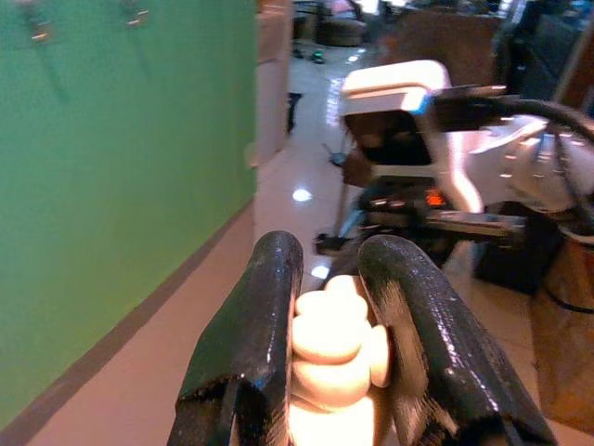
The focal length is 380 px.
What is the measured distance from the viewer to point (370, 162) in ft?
0.655

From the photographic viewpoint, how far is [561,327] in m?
0.943

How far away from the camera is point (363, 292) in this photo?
9.7cm

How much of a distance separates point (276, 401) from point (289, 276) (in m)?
0.029

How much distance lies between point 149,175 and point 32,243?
0.451ft

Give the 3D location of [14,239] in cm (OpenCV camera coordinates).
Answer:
(-22.8, 1.4, 30.0)

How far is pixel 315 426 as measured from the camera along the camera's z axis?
74 mm

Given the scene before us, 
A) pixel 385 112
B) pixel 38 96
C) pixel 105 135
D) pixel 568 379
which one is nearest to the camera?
pixel 385 112

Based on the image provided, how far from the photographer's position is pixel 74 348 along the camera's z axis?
38.2 cm

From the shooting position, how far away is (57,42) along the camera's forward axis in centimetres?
29.3

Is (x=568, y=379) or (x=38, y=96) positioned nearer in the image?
(x=38, y=96)

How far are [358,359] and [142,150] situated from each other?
384 millimetres

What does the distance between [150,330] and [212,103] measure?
1.020ft

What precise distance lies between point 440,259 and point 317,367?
15.0cm

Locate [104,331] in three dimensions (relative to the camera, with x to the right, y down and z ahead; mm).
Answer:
(-215, 120, 413)

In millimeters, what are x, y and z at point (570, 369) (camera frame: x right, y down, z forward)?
(637, 346, 880)

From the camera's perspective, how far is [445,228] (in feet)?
0.588

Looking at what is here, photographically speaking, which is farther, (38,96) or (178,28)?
(178,28)

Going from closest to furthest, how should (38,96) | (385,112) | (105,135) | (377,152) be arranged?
(385,112) → (377,152) → (38,96) → (105,135)

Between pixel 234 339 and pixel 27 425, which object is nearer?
pixel 234 339

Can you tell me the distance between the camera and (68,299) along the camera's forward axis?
0.360 m

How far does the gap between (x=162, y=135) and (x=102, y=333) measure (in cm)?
22.8

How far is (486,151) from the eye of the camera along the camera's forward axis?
0.276 m
